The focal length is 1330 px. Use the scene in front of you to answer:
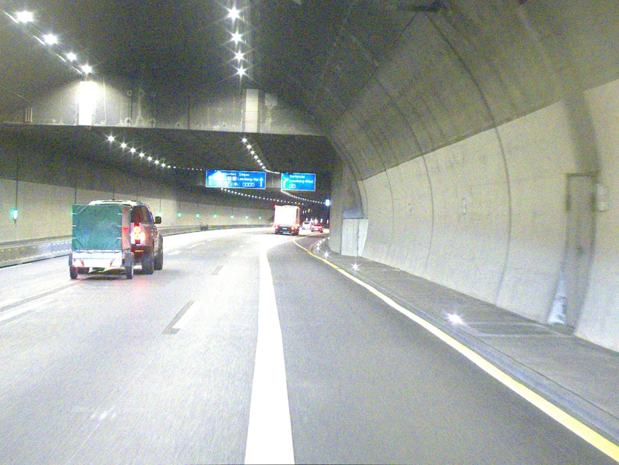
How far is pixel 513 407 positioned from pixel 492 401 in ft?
1.66

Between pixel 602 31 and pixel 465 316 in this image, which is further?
pixel 465 316

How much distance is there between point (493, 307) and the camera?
2333 centimetres

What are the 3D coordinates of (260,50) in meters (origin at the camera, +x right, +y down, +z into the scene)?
(-1.62, -5.96, 43.85)

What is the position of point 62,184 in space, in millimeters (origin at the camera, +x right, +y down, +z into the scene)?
(-13966, -2711, 74886)

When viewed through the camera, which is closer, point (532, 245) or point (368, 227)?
point (532, 245)

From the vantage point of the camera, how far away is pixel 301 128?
183 feet

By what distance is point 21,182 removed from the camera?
206 feet

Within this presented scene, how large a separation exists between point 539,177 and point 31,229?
48525 mm

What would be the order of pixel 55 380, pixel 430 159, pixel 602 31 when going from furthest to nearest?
pixel 430 159 > pixel 602 31 > pixel 55 380

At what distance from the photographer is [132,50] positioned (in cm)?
5144

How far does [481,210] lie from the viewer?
26568 mm

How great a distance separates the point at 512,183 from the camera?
22.8 metres

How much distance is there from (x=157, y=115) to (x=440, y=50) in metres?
33.3

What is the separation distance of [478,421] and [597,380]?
262cm

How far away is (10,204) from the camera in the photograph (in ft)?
198

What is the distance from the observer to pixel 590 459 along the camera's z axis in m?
8.76

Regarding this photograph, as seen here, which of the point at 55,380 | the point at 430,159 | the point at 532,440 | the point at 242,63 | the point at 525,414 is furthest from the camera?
the point at 242,63

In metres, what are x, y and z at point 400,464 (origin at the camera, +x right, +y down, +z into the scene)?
(0.59, 1.48, 8.54)

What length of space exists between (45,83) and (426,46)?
30.9 m

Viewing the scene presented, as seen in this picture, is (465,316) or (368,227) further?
(368,227)

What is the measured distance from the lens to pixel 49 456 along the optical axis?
8.53 metres

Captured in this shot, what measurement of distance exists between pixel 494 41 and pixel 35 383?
9.98m
